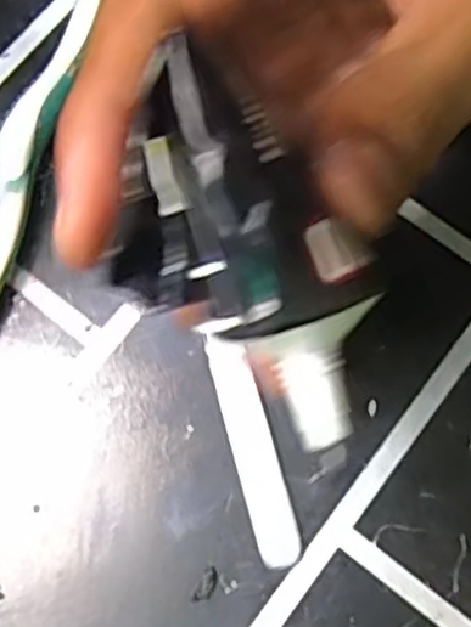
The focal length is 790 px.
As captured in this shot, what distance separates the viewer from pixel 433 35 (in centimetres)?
13.4

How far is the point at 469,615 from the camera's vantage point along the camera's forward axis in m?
0.182

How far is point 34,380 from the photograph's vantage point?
7.60 inches

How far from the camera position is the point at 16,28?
212mm

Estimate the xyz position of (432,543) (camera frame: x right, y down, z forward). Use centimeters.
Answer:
(4.6, 5.3, 18.5)

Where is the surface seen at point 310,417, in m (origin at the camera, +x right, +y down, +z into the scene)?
(0.011, 0.016, 0.120)

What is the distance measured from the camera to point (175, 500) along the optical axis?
188mm

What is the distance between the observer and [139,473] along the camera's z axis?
0.189 m

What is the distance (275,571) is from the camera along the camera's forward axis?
0.183 metres

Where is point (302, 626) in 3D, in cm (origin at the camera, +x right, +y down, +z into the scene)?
(1.5, 7.1, 18.1)

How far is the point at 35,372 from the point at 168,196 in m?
0.100

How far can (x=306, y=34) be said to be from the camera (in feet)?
0.529

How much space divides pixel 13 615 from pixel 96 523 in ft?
0.088

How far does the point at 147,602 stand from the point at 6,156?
111 millimetres

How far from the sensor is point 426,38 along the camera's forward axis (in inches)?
5.27
